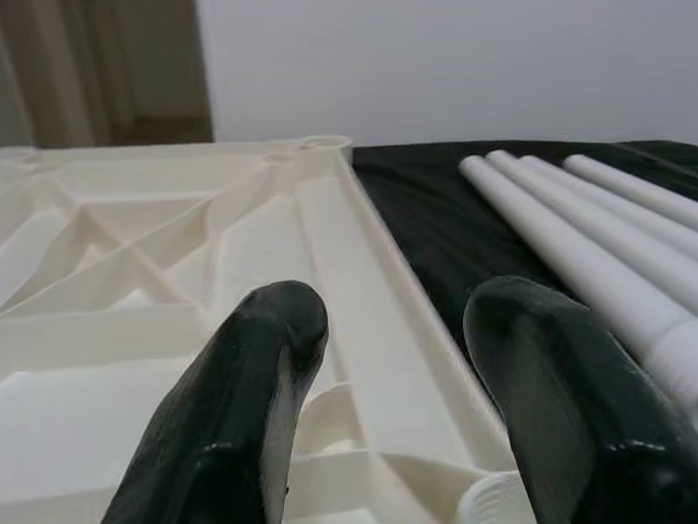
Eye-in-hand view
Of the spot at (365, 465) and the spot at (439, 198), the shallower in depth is the spot at (365, 465).
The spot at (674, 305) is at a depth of 10.8 inches.
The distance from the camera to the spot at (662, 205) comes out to 16.1 inches.
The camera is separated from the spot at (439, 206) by 18.8 inches.
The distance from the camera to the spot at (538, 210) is 16.0 inches.
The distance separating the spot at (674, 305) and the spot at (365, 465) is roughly 8.4 inches.
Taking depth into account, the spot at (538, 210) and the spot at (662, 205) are 4.1 inches apart.
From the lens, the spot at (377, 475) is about 6.2 inches away.
